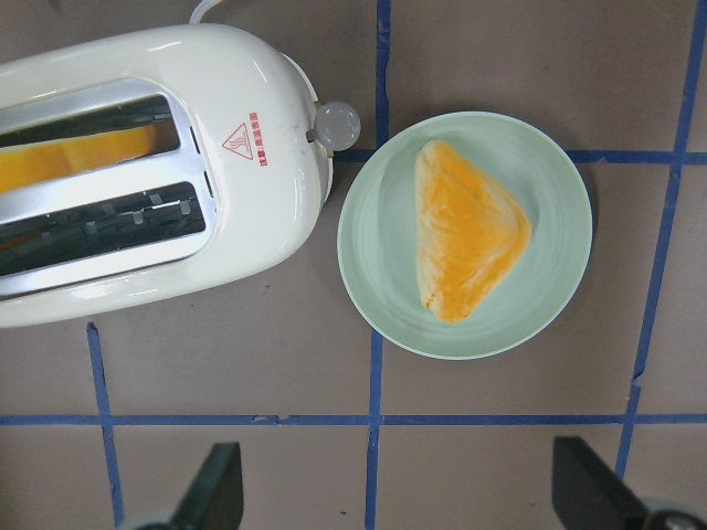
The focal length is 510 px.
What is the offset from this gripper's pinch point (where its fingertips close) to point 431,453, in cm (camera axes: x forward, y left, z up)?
(31.5, -5.6, -11.8)

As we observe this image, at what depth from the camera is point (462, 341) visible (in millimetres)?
430

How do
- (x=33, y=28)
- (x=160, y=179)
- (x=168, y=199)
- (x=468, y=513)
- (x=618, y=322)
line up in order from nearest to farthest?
1. (x=160, y=179)
2. (x=168, y=199)
3. (x=33, y=28)
4. (x=618, y=322)
5. (x=468, y=513)

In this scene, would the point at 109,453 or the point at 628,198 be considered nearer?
the point at 628,198

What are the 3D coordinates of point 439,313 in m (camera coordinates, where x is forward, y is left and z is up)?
(0.404, -0.063, -0.041)

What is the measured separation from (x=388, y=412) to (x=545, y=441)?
0.150 metres

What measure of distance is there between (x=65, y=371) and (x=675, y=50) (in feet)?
1.840

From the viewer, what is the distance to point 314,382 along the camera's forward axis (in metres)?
0.453

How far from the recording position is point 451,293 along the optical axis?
39.2 centimetres

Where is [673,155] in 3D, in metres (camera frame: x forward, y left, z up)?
(0.402, -0.248, 0.084)

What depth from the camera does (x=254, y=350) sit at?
443 millimetres

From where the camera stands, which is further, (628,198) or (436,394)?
(436,394)

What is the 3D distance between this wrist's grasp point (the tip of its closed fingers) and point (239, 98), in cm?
17.3

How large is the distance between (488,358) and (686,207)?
20.3cm

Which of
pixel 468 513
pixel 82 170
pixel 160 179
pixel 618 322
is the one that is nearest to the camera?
pixel 82 170

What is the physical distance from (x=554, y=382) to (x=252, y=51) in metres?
0.374

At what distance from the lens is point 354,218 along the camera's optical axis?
0.399m

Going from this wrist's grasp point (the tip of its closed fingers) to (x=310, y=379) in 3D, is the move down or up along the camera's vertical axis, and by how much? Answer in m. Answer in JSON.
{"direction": "down", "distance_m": 0.044}

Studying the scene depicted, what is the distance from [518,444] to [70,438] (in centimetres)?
41.2

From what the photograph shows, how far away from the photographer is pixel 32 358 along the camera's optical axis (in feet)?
1.452

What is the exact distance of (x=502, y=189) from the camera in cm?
38.5

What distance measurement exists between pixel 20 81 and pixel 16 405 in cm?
34.0

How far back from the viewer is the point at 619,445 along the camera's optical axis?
1.560ft

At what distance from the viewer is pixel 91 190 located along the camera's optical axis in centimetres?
25.3

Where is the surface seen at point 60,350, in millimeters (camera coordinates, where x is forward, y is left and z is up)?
(440, 259, -77)

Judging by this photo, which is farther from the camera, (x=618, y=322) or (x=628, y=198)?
(x=618, y=322)

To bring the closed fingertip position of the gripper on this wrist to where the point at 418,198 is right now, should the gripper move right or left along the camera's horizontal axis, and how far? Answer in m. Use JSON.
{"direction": "right", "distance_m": 0.033}
